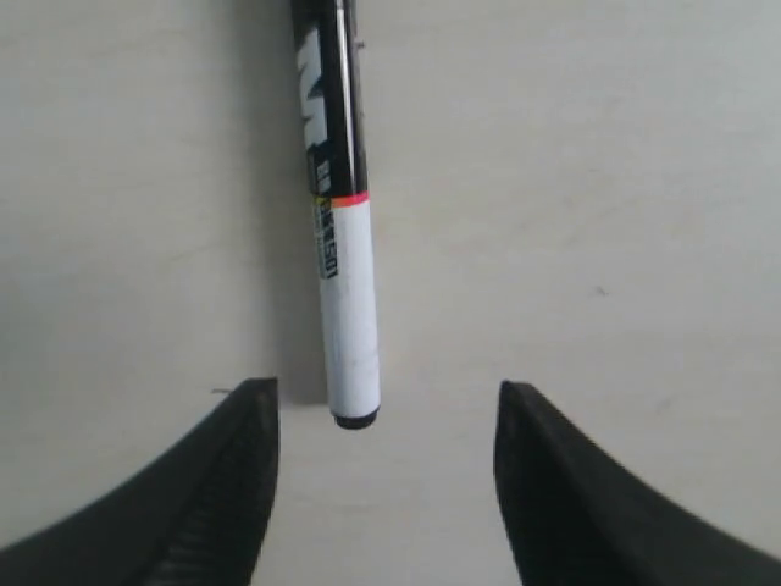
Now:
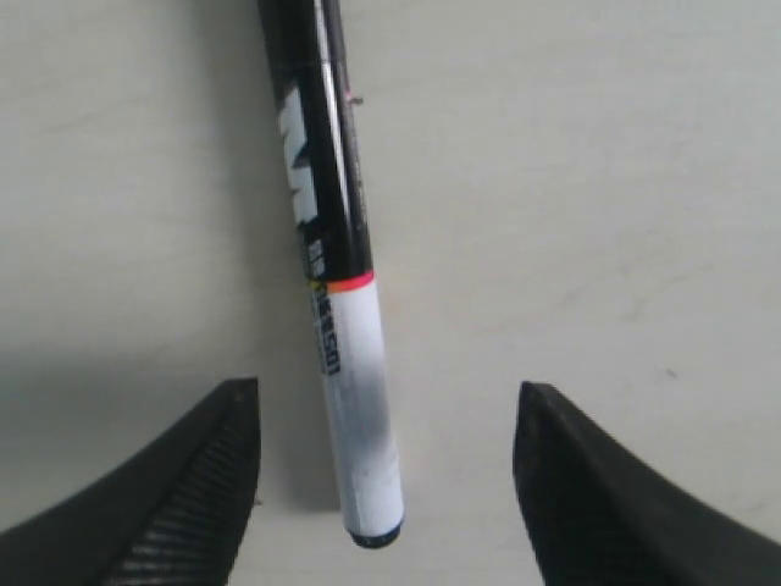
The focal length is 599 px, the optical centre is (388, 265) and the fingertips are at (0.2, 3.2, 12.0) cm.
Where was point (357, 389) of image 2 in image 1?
[351, 291]
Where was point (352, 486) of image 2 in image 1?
[339, 374]
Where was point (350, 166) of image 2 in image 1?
[355, 100]
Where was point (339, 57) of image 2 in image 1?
[350, 5]
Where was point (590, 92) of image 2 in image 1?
[549, 48]
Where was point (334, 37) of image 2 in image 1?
out of view
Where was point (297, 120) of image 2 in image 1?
[314, 56]
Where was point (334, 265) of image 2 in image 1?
[338, 184]
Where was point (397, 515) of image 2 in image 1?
[375, 402]
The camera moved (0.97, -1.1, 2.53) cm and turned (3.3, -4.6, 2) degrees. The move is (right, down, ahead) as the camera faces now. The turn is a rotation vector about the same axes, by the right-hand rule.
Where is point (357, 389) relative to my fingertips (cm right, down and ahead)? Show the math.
In image 1: (351, 291)
Lens distortion: small
Corrected for the turn = (351, 291) rotated by (-3.3, 4.6, -2) degrees = (401, 326)
Parallax in y = 326 - 389 = -63 px
Pixels from centre = 326 - 265 = 61 px
Depth = (focal length * move down - pixels from centre * move ahead) / parallax = (599 * (-1.1) - 61 * 2.53) / (-63) = (-658.9 - 154.33) / (-63) = -813.23 / (-63) = 12.9 cm
Right of the camera = (x - centre x) * depth / focal length = (357 - 388) * 12.9 / 599 = -0.7 cm
Down from the camera = (y - centre y) * depth / focal length = (389 - 265) * 12.9 / 599 = 2.7 cm
From the fingertips = (right, down, depth) - fingertips = (-0.7, 2.7, 12.9) - (0.2, 3.2, 12.0) = (-0.9, -0.5, 0.9) cm
Between the fingers? maybe
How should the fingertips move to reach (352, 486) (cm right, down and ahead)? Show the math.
In image 1: (339, 374)
Lens distortion: small
Corrected for the turn = (339, 374) rotated by (-3.3, 4.6, -2) degrees = (391, 410)
Parallax in y = 410 - 486 = -76 px
Pixels from centre = 410 - 265 = 145 px
Depth = (focal length * move down - pixels from centre * move ahead) / parallax = (599 * (-1.1) - 145 * 2.53) / (-76) = (-658.9 - 366.85) / (-76) = -1025.75 / (-76) = 13.5 cm
Right of the camera = (x - centre x) * depth / focal length = (352 - 388) * 13.5 / 599 = -0.8 cm
Down from the camera = (y - centre y) * depth / focal length = (486 - 265) * 13.5 / 599 = 5.0 cm
From the fingertips = (right, down, depth) - fingertips = (-0.8, 5.0, 13.5) - (0.2, 3.2, 12.0) = (-1.0, 1.8, 1.5) cm
Between the fingers? no
